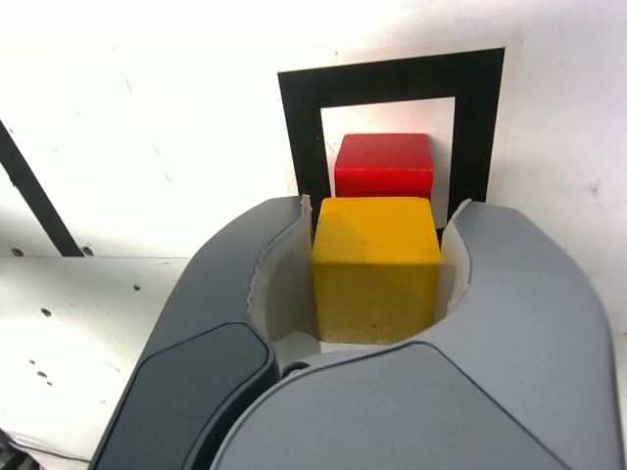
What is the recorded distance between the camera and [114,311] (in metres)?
0.310

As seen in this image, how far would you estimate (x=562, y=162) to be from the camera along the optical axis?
0.176m

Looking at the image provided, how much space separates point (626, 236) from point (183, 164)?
9.31 inches

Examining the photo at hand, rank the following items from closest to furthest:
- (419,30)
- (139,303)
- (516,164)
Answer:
(419,30) → (516,164) → (139,303)

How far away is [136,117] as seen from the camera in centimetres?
20.4

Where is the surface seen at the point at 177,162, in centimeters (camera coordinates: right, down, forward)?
(-7.5, -4.2, 21.5)

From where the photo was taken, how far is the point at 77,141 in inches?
8.64

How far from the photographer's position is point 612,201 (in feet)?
0.600

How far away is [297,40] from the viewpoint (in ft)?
0.549

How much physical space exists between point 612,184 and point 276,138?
0.534ft

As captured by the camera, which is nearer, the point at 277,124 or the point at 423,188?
the point at 423,188

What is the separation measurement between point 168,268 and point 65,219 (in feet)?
0.250

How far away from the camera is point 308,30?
0.540 feet

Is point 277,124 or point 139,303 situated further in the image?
point 139,303

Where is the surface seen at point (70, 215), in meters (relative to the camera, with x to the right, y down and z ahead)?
(-0.162, -0.013, 0.255)

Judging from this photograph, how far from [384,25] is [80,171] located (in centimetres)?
19.3

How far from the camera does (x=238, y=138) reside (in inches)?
7.87

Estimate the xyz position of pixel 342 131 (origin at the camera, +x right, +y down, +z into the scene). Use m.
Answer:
(0.016, -0.051, 0.188)

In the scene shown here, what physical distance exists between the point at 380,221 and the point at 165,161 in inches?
5.56

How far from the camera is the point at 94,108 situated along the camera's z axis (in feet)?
0.673

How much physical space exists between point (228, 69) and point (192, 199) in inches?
3.21

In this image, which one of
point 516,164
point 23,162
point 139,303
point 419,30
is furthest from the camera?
point 139,303

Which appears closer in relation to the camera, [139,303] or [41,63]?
[41,63]
